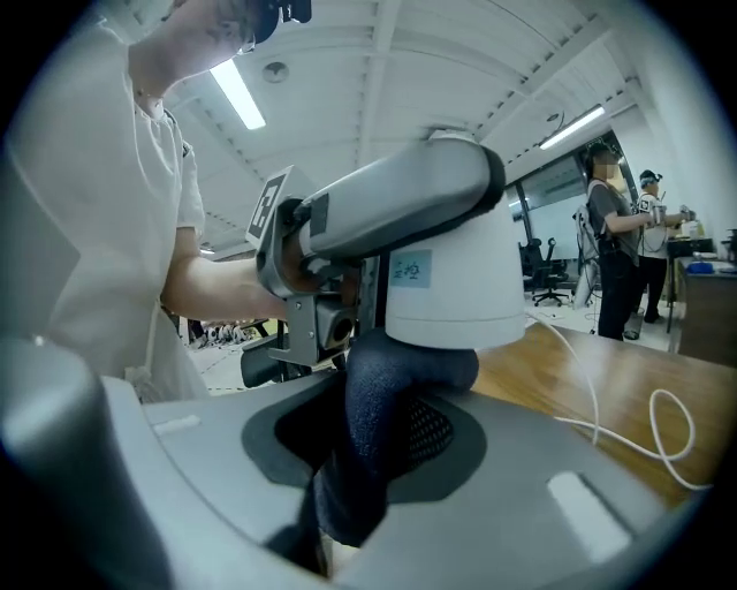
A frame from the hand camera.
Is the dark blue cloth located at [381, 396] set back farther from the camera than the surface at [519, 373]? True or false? False
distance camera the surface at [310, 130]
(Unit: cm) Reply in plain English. 173.8 cm.
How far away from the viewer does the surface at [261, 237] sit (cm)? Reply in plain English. Looks like 11.5 cm.
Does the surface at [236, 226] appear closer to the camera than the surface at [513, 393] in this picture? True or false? False
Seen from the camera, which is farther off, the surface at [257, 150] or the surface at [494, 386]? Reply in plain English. That's the surface at [257, 150].
